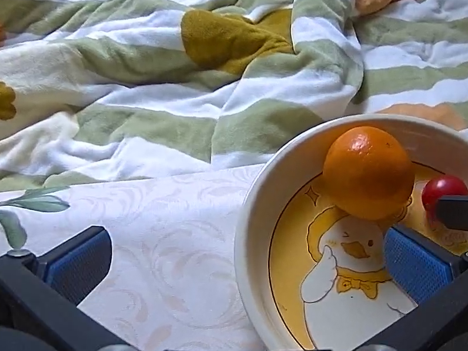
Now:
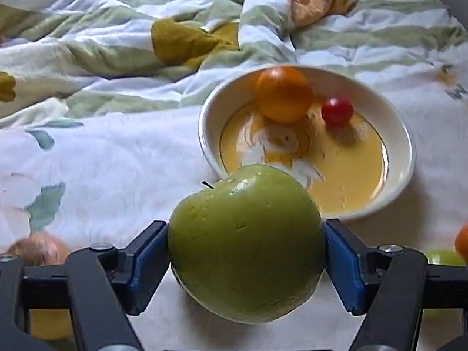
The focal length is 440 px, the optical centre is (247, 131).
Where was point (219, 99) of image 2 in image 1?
[268, 184]
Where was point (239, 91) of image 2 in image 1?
[300, 163]
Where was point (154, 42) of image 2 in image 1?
[186, 40]
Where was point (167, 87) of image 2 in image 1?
[202, 98]
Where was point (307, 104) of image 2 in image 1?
[405, 193]
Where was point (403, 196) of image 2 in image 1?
out of view
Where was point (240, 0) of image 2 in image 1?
out of view
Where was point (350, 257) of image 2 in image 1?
on the gripper
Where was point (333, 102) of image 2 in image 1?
[442, 185]
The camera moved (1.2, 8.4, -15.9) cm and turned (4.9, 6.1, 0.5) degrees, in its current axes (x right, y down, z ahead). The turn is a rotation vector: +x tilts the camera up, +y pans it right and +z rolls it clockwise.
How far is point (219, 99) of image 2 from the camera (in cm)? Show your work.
Same point in image 1: (268, 184)
Lens distortion: small
With the camera's turn undone = (268, 184) rotated by (-4.9, -6.1, -0.5) degrees = (222, 223)
Shift in y = 223 - 99 = 124 px
Pixels from centre = 223 - 131 = 92 px
Depth = (focal length · move down - pixels from centre · move ahead) / shift = (440 · 8.4 - 92 · (-15.9)) / 124 = (3696 - (-1462.8)) / 124 = 5158.8 / 124 = 41.6 cm
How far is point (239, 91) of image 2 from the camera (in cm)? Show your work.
Same point in image 1: (300, 163)
Lens distortion: small
With the camera's turn undone = (300, 163) rotated by (-4.9, -6.1, -0.5) degrees = (254, 201)
Shift in y = 201 - 91 = 110 px
Pixels from centre = 201 - 131 = 70 px
Depth = (focal length · move down - pixels from centre · move ahead) / shift = (440 · 8.4 - 70 · (-15.9)) / 110 = (3696 - (-1113)) / 110 = 4809 / 110 = 43.7 cm
